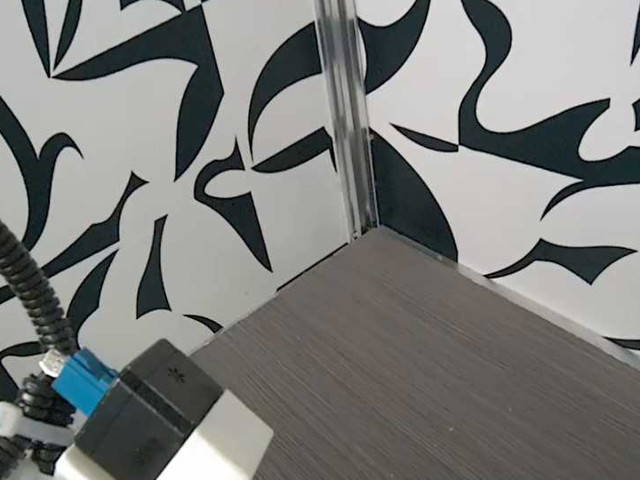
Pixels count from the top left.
distance the spot at pixel <566, 4> to the spot at pixel <450, 200> (inches): 9.2
the spot at pixel <450, 200> distance from viewpoint (inches): 27.5
the spot at pixel <472, 469> observed depth (inches): 18.9
nearer to lens (the spot at pixel <457, 94> / the spot at pixel <628, 6>): spot at pixel <628, 6>
more remote of the spot at pixel <554, 52> and the spot at pixel <419, 332>: spot at pixel <419, 332>
the spot at pixel <566, 4> range from camera (inches): 20.0
